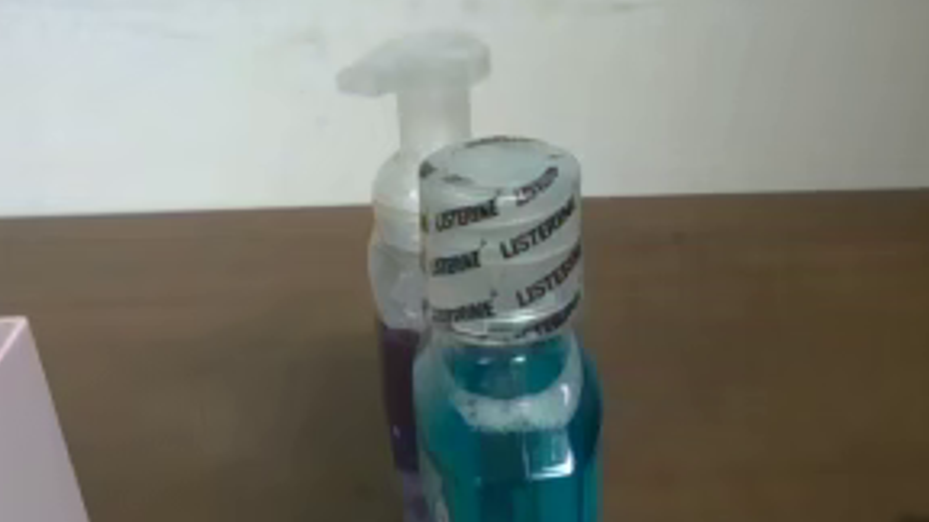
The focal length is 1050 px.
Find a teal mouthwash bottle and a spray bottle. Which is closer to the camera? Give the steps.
Teal mouthwash bottle: pixel (504, 372), depth ≈ 20.4 cm
Spray bottle: pixel (420, 69), depth ≈ 56.6 cm
Depths: 20.4 < 56.6
Answer: teal mouthwash bottle
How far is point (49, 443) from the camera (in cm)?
32.7
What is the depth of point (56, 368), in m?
0.463
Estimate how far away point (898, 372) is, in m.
0.469
